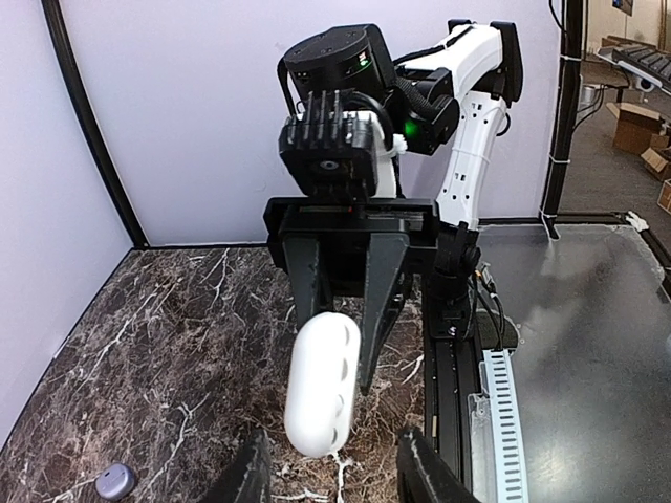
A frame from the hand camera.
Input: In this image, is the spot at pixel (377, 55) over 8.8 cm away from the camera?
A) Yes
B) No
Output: A
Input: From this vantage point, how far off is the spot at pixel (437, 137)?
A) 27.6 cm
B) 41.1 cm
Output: A
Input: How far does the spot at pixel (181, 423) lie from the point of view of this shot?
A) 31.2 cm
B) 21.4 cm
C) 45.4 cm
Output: C
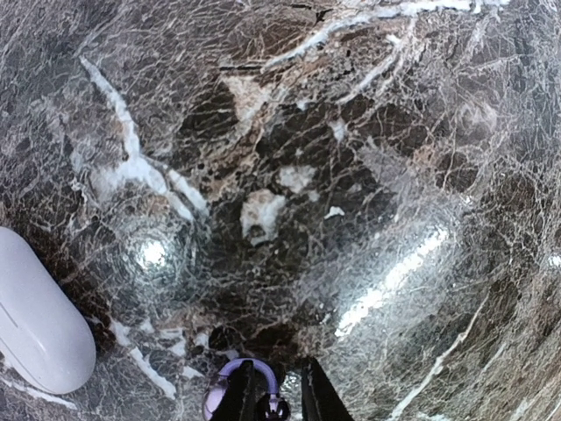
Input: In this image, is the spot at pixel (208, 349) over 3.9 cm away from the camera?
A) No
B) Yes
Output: B
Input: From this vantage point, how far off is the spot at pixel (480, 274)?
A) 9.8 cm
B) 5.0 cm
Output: A
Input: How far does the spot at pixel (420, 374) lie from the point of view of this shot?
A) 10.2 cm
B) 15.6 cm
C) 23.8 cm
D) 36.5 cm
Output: A
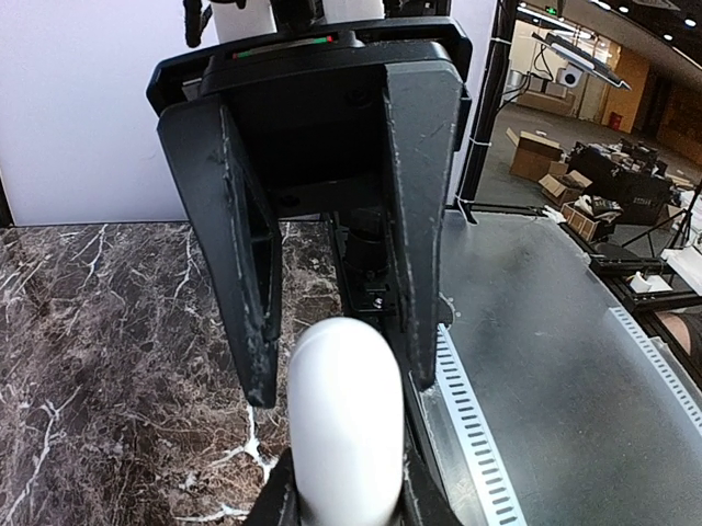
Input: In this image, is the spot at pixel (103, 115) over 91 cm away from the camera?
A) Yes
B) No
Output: B
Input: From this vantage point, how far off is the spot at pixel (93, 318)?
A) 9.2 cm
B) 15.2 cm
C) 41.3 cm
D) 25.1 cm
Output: C
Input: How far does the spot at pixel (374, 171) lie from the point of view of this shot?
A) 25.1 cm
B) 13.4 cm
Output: B
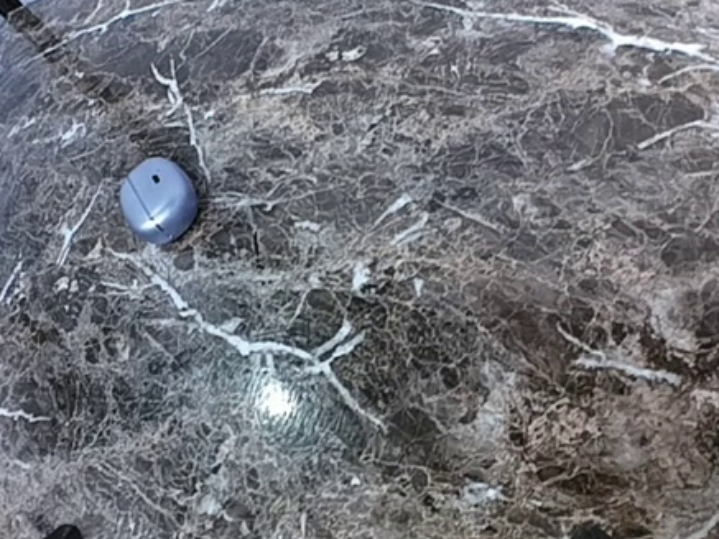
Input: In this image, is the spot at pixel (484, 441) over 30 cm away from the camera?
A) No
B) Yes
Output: A
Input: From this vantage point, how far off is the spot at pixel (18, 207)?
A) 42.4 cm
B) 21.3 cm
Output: A
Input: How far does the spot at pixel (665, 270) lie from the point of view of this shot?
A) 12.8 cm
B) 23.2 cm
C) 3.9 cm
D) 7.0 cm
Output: B
